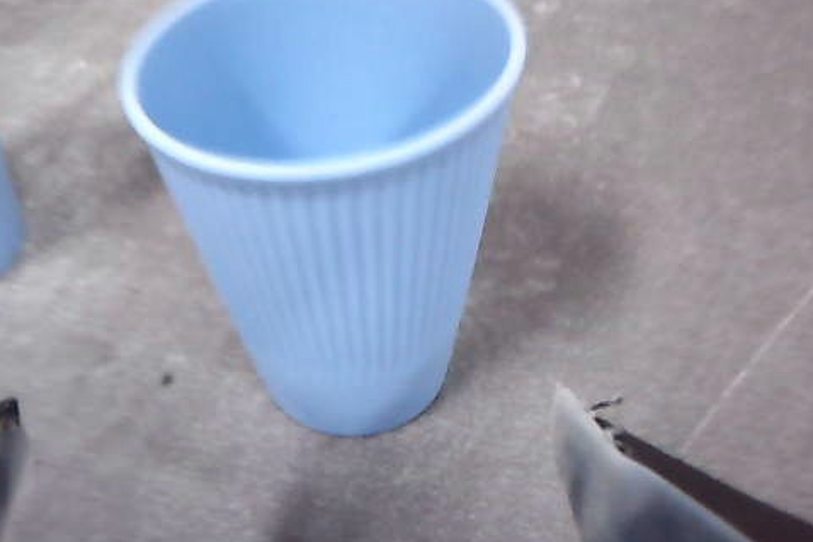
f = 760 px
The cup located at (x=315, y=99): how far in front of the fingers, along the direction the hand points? 94 mm.
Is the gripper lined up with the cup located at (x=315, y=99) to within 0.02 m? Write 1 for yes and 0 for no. 0
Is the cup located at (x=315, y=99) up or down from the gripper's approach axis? Up.
